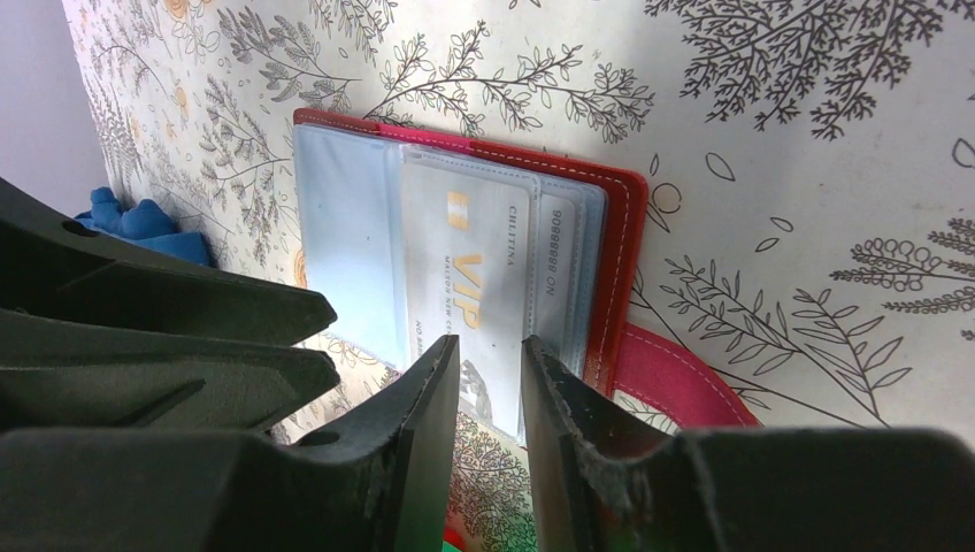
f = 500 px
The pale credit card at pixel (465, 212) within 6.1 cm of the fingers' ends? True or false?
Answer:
True
